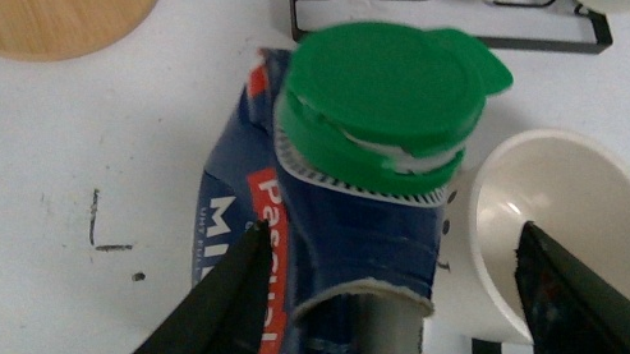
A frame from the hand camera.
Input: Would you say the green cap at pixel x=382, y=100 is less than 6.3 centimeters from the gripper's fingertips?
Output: yep
